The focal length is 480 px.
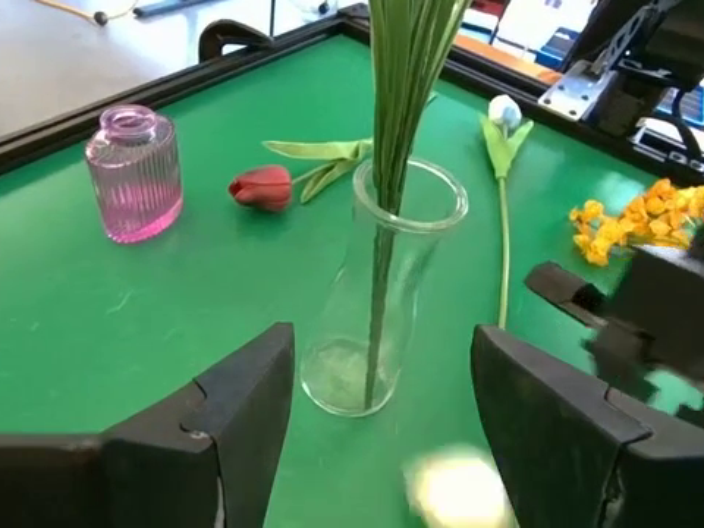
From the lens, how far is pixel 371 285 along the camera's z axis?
0.210 m

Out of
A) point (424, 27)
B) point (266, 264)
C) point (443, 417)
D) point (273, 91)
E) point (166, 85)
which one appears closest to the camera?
point (424, 27)

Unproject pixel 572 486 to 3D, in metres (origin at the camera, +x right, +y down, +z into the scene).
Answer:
(0.030, 0.031, 0.066)

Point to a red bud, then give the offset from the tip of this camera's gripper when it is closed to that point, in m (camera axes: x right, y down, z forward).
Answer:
(261, 187), offset (-0.073, -0.078, 0.244)

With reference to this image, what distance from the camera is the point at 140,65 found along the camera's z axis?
2290 millimetres

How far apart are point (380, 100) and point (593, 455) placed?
14.0cm

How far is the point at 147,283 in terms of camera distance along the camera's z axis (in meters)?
0.309

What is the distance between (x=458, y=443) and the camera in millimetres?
273

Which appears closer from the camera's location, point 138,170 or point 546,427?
point 546,427

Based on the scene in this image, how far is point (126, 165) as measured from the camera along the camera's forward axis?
28.6 centimetres

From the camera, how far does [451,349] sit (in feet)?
1.043

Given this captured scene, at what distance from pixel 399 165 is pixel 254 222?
207 mm

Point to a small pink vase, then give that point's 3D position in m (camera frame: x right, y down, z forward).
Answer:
[134, 175], at (-0.137, -0.056, 0.293)

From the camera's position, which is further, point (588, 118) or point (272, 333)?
point (588, 118)

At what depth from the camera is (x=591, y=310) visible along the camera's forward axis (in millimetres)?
259

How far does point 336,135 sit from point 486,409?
41.4 cm

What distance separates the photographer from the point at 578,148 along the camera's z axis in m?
0.542

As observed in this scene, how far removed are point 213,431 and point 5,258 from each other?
1.047ft

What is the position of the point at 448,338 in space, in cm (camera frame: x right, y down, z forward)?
(6.5, 5.0, 32.4)
